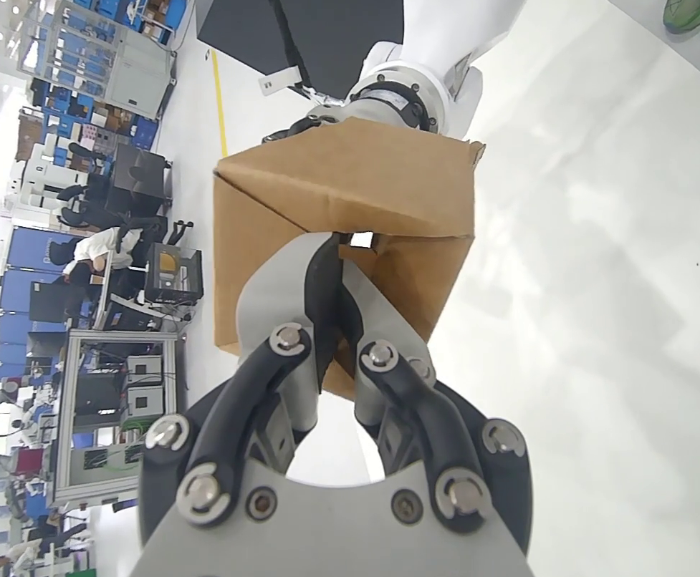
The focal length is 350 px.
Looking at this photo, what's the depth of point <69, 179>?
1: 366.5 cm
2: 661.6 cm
1

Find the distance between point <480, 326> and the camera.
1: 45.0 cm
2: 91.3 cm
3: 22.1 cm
1

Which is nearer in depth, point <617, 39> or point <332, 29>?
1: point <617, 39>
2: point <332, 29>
1

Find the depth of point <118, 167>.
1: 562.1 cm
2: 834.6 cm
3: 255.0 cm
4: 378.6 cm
4

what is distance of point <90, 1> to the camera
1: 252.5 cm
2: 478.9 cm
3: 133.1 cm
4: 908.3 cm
2

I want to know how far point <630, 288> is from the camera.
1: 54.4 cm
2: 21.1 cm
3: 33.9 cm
3

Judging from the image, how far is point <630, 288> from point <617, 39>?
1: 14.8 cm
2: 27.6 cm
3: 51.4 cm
2

